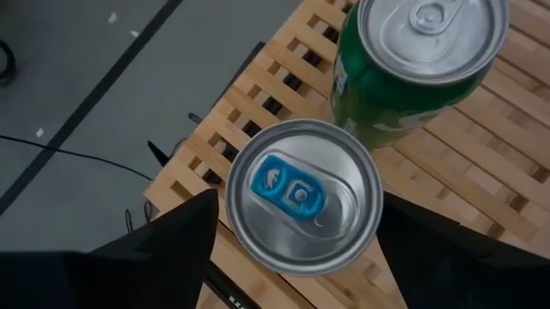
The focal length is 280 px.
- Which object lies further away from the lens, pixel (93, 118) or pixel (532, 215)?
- Pixel (93, 118).
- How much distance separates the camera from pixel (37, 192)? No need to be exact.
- 5 ft.
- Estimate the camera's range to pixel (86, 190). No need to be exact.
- 4 ft.
